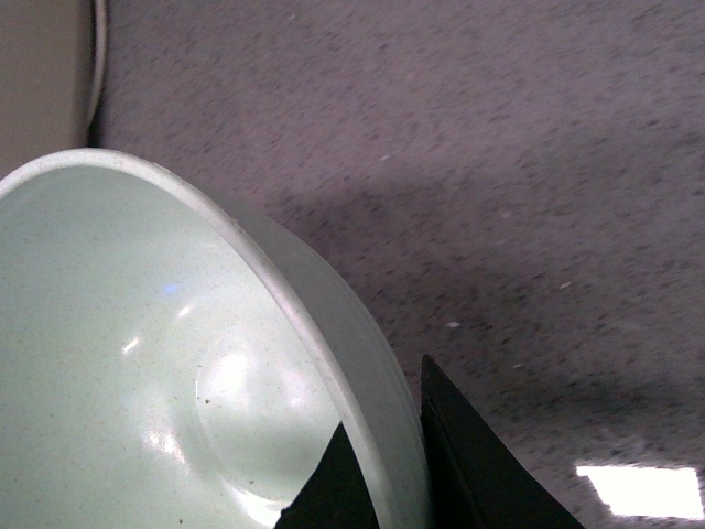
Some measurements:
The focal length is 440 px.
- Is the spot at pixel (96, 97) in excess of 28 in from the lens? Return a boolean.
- False
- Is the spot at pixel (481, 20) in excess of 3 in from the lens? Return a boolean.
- True
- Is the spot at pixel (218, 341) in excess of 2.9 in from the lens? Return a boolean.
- True
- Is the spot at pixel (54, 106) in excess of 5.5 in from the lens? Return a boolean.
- True
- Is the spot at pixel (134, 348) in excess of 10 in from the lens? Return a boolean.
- False
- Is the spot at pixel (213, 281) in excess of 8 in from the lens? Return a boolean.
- False
